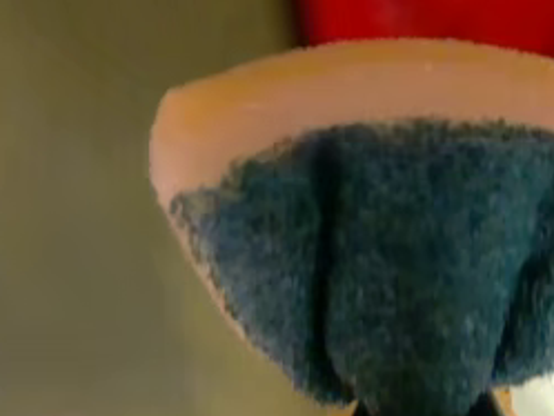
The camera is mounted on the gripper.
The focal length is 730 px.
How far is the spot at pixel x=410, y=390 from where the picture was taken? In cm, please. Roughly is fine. It's 8 cm away.
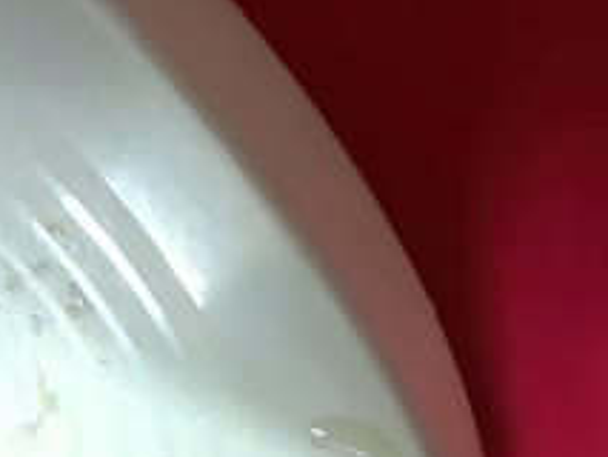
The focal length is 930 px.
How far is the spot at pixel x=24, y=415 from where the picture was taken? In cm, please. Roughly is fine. It's 14 cm away.
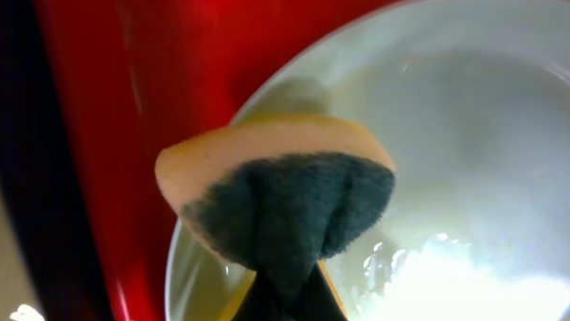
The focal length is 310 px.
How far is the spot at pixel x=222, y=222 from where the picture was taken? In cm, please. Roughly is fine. It's 8 cm away.
